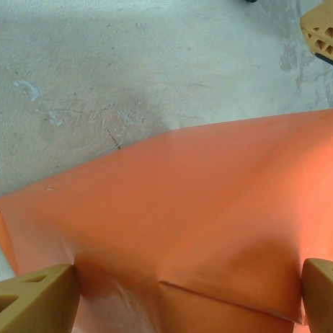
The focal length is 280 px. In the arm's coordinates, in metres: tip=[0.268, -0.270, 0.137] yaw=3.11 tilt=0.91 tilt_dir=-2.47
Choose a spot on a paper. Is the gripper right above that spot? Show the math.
Paper: at (201, 209)
Spot straight below the gripper: (186, 273)
Gap right in the image ≈ -0.004 m
Gap up in the image ≈ 0.022 m
Image right, in the arm's axes = (cos(yaw), sin(yaw)) = (cos(3.11), sin(3.11)) = (-1.000, 0.032)
Image up, in the arm's axes = (-sin(yaw), cos(yaw)) = (-0.032, -1.000)
Move = gap right × image right + gap up × image up = -0.004 × (-1.000, 0.032) + 0.022 × (-0.032, -1.000) = (0.003, -0.022) m
New position = tip + move = (0.268, -0.270) + (0.003, -0.022) = (0.271, -0.292) m
Distance to move = √(0.003² + (-0.022)²) = 0.022 m
Lined up (within 0.02 m)? 0.022 ≥ 0.02, so no
